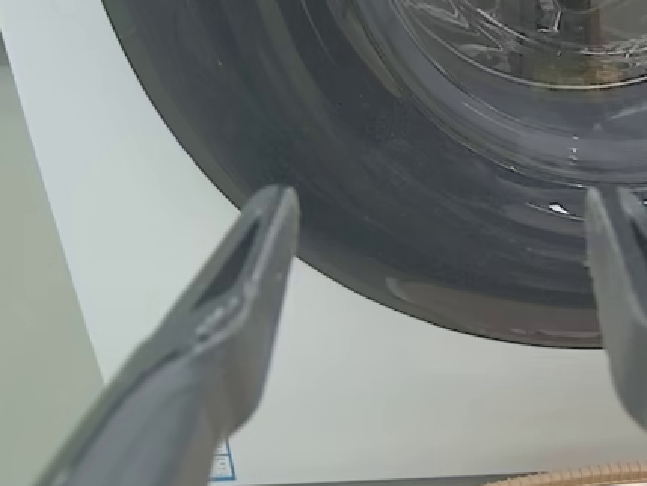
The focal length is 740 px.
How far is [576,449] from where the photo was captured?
23.36 inches

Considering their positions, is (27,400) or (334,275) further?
(27,400)

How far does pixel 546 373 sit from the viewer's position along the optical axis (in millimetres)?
523

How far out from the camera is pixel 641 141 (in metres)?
0.394

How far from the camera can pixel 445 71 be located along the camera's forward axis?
38.7 centimetres

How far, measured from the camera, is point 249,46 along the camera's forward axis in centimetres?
35.3

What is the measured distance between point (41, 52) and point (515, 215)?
25.6 centimetres

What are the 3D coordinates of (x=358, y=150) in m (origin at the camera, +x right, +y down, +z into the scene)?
(0.019, -0.049, 0.389)

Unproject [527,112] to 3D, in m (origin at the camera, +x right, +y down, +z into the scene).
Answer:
(0.114, -0.073, 0.397)

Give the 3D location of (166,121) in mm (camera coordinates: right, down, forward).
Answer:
(-75, -60, 374)

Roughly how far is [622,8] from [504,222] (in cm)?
13.6

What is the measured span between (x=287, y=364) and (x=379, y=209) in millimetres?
155

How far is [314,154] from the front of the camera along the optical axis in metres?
0.387

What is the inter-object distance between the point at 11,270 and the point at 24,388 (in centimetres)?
14.5

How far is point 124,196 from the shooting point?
16.80 inches

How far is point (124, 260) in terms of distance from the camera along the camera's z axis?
0.460 m

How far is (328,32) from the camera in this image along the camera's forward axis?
36.0 cm

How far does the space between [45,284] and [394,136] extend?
0.468 m

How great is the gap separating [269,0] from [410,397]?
313 mm
